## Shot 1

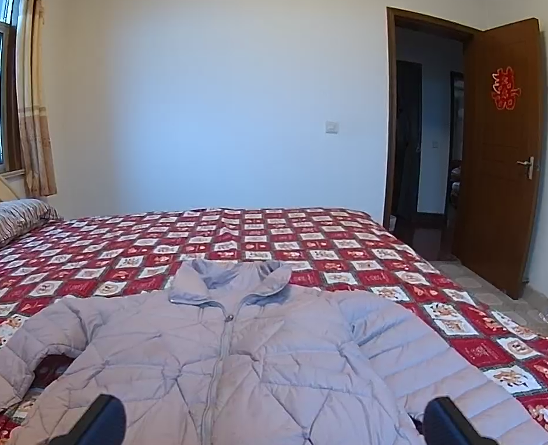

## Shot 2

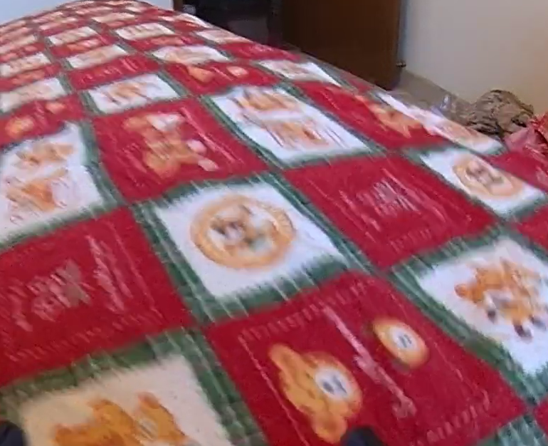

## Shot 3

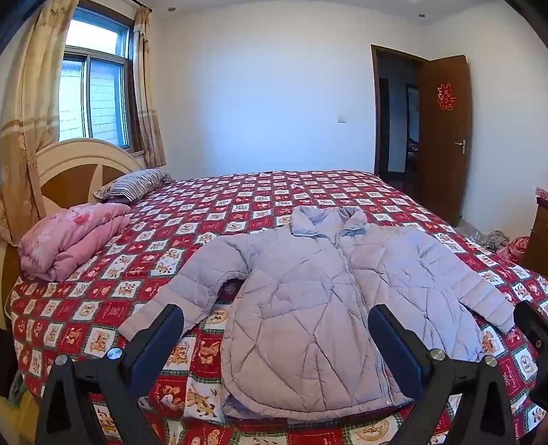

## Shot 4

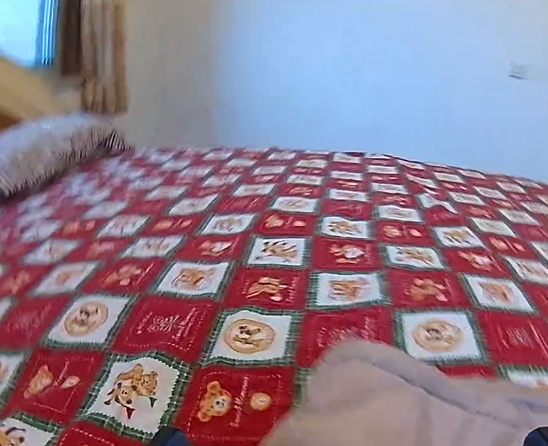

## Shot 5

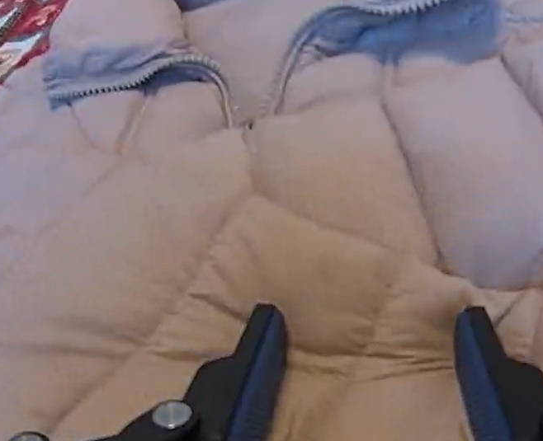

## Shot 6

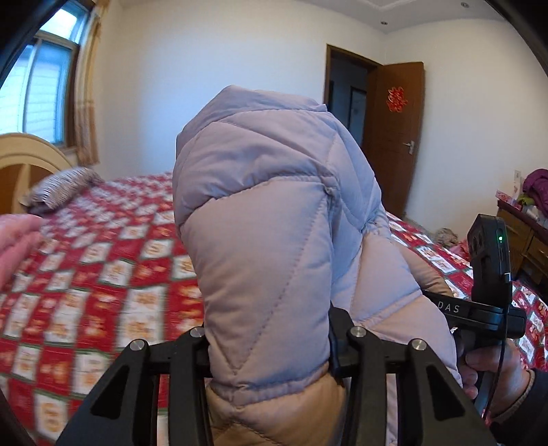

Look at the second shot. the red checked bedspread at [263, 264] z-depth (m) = 0.20
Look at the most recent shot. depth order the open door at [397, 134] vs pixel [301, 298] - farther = open door at [397, 134]
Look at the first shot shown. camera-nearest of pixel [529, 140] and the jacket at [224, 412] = jacket at [224, 412]
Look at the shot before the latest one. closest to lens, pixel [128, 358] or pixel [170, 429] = pixel [170, 429]
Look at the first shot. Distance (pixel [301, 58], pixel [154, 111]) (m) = 1.09
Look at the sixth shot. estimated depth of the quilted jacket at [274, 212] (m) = 0.08
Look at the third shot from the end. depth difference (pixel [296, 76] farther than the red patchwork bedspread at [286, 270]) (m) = 1.44
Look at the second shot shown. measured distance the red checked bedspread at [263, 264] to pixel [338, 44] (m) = 2.43
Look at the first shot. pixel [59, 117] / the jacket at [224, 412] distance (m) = 2.62
